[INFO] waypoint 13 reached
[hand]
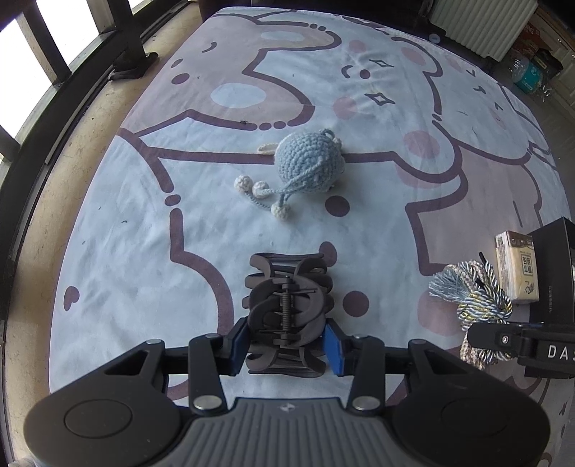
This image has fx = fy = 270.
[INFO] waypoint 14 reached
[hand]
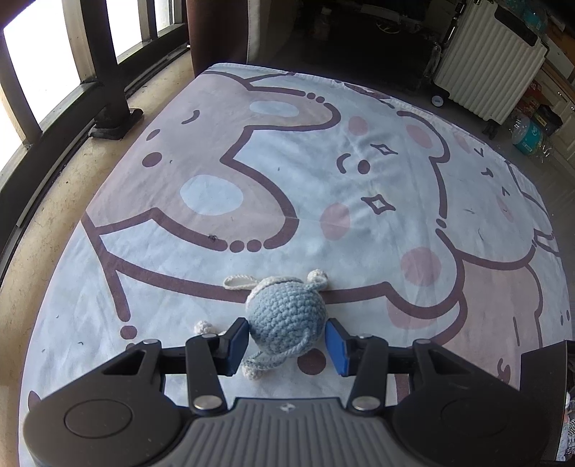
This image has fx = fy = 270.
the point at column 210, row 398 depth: 6.3 cm
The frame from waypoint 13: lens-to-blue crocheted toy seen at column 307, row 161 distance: 18.4 cm
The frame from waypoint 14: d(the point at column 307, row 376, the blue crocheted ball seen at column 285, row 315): 7.4 cm
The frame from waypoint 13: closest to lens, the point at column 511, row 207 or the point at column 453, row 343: The point at column 453, row 343
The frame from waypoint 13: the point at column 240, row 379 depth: 18.9 cm
